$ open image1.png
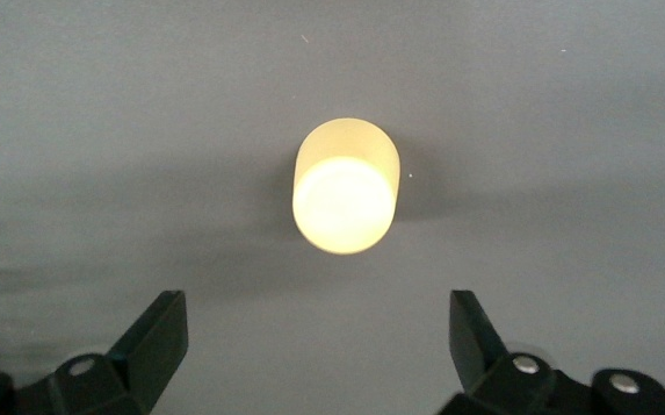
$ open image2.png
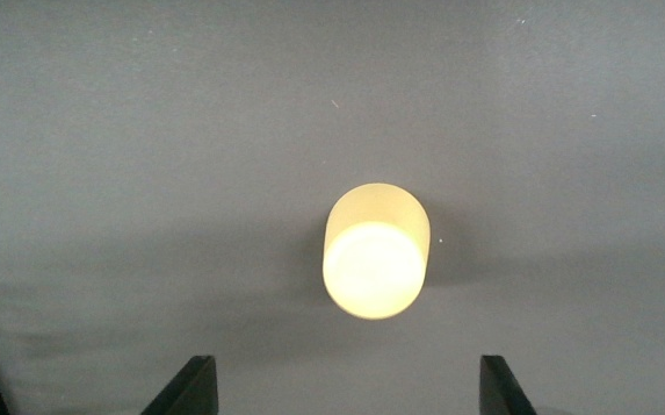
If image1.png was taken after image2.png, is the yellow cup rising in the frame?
yes
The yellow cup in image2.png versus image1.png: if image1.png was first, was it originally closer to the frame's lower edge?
no
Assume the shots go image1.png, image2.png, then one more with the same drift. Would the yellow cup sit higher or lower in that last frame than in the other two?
lower
